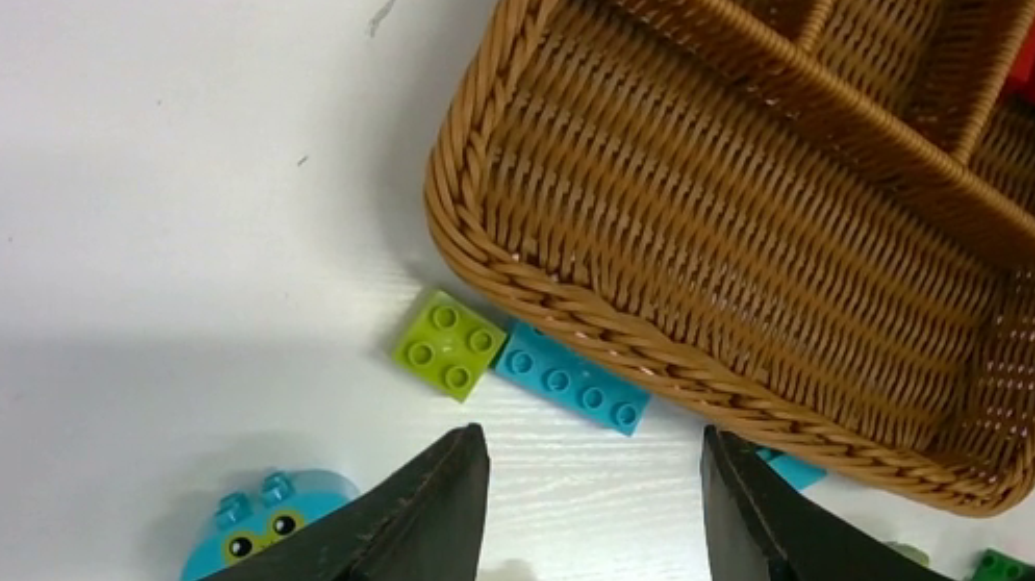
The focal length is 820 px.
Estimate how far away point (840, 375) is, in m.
0.378
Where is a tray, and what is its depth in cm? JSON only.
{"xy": [734, 157], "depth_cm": 34.8}
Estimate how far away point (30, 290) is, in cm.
26.7
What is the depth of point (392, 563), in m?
0.092
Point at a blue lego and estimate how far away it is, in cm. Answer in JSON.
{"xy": [248, 521], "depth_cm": 27.0}
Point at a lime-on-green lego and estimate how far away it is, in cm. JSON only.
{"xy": [446, 344], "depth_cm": 29.9}
